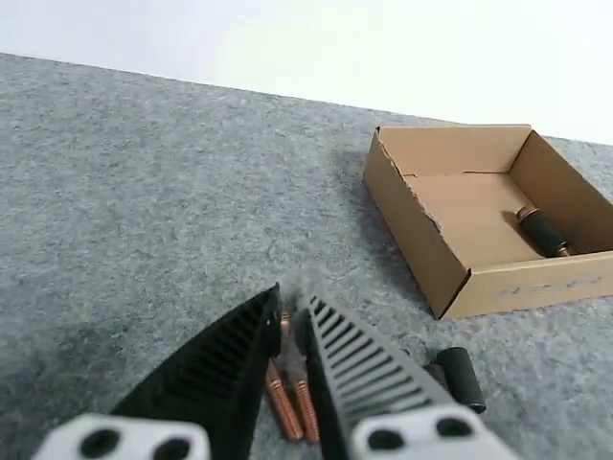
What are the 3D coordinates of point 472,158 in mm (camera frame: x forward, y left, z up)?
(383, -146, 63)

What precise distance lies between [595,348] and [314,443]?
0.634 ft

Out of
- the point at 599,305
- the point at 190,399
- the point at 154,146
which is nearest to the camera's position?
the point at 190,399

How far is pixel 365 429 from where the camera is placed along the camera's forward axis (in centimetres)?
7.8

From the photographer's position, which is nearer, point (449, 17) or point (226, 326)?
point (226, 326)

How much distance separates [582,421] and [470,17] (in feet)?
1.12

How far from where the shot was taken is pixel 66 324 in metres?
0.24

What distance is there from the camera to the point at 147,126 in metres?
0.39

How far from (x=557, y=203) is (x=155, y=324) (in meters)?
0.32

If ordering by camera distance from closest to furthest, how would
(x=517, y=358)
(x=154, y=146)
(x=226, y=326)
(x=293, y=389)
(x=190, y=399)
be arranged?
(x=190, y=399)
(x=226, y=326)
(x=293, y=389)
(x=517, y=358)
(x=154, y=146)

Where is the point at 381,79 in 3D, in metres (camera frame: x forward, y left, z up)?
(0.443, -0.076, 0.154)

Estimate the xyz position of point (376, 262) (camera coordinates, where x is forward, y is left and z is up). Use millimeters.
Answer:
(306, -49, -23)

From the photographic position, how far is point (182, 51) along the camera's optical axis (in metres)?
0.43

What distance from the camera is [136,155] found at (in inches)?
13.96

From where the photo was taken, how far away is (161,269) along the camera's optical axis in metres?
0.28

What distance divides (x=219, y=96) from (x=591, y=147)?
395mm

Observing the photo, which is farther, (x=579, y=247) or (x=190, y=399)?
(x=579, y=247)

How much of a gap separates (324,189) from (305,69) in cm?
15.3

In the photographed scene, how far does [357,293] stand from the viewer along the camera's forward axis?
28.4cm

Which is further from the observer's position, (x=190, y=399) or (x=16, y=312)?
(x=16, y=312)

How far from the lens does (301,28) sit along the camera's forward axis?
0.41 m

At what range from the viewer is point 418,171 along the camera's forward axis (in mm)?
379

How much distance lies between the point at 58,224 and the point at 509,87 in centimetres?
43.0
